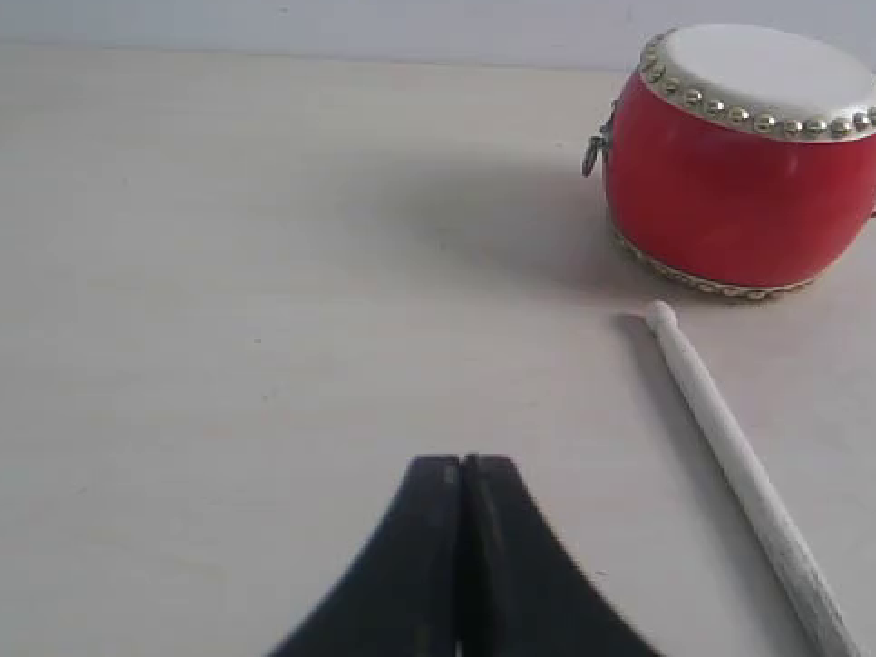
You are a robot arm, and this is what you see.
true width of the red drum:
0.135 metres
